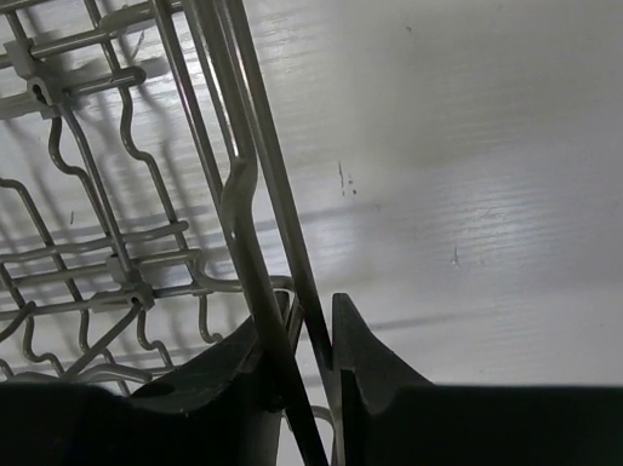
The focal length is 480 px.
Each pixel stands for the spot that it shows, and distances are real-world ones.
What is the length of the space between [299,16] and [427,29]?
4.2 cm

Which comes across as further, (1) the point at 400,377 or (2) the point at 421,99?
(2) the point at 421,99

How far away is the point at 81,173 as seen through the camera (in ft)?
0.628

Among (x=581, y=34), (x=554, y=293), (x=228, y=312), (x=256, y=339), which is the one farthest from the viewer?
(x=228, y=312)

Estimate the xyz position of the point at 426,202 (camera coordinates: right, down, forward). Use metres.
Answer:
(0.044, -0.012, 0.181)

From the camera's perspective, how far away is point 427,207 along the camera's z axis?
182 millimetres

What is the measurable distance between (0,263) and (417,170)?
185mm

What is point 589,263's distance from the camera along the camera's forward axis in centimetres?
18.4

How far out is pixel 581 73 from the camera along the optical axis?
15.3 centimetres

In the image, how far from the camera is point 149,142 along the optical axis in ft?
0.600

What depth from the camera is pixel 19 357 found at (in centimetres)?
24.1

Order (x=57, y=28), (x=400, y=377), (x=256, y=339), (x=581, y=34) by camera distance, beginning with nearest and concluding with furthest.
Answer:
(x=400, y=377), (x=256, y=339), (x=581, y=34), (x=57, y=28)

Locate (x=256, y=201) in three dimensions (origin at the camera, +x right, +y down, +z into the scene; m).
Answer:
(-0.021, -0.012, 0.188)

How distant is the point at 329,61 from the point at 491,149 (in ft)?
0.214

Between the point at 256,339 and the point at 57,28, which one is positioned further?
the point at 57,28

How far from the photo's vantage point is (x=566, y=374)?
0.210m

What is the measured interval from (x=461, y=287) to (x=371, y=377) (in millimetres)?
126

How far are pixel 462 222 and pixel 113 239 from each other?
0.464ft

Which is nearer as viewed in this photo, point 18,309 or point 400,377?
point 400,377

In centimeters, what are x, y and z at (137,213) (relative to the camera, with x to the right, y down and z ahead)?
(-7.1, -0.8, 19.7)

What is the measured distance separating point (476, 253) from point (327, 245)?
0.060 m

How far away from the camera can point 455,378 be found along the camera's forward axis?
21.8cm

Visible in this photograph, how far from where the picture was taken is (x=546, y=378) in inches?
8.36
